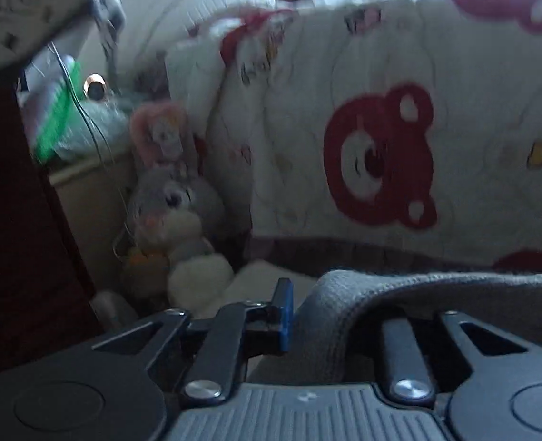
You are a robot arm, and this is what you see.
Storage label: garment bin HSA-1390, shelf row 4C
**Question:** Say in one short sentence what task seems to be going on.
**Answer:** A gripper seems to be handling a piece of grey fabric, perhaps a garment.

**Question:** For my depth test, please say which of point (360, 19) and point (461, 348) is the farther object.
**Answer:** point (360, 19)

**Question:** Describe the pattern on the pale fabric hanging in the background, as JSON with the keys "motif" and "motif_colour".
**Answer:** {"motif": "cartoon bear heads", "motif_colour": "red"}

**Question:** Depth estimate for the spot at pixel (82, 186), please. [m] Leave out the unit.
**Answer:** 0.638

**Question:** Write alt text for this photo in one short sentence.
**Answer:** A dim room where black gripper fingers meet grey fabric, with a plush toy and bear-print cloth behind.

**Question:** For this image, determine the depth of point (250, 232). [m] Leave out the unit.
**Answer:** 0.709

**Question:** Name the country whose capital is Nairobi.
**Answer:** Kenya

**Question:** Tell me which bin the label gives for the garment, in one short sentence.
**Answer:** The label gives bin HSA-1390 for the garment.

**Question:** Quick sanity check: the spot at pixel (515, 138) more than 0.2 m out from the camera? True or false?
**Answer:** True

